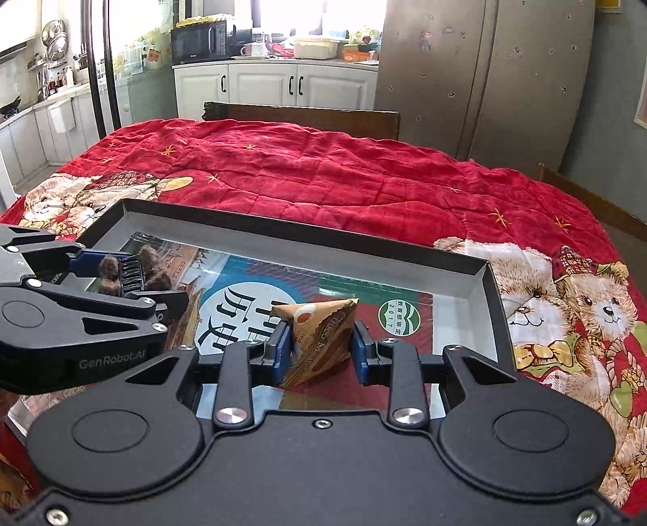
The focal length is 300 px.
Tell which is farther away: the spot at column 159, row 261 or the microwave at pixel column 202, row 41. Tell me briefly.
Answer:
the microwave at pixel column 202, row 41
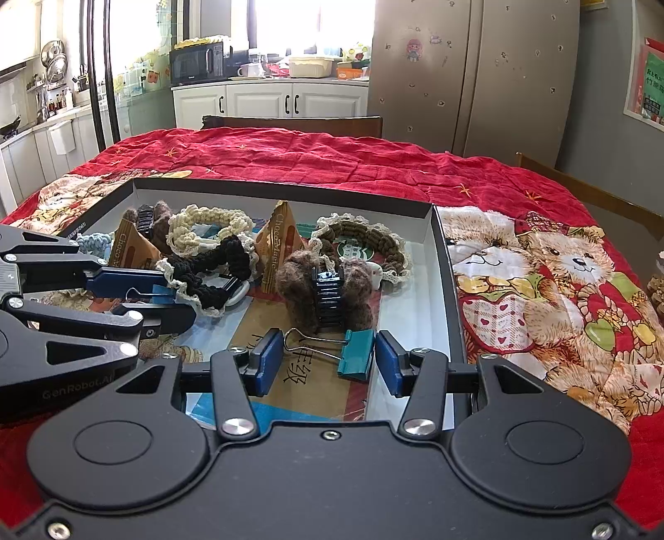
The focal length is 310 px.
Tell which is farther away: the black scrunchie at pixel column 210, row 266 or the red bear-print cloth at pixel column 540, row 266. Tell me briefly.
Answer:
the red bear-print cloth
